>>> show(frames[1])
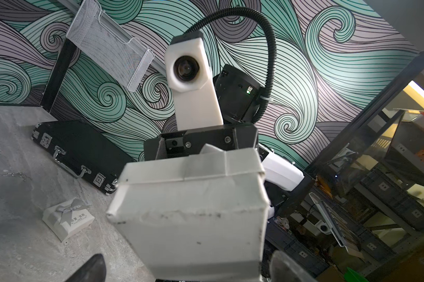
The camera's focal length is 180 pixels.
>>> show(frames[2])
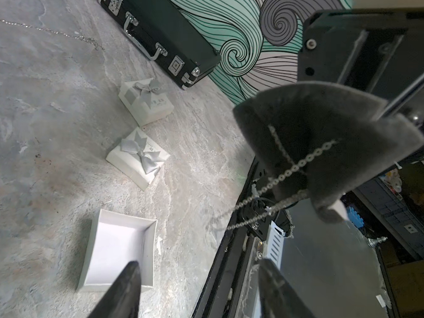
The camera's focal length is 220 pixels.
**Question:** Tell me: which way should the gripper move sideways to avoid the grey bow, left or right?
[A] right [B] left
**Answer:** [A]

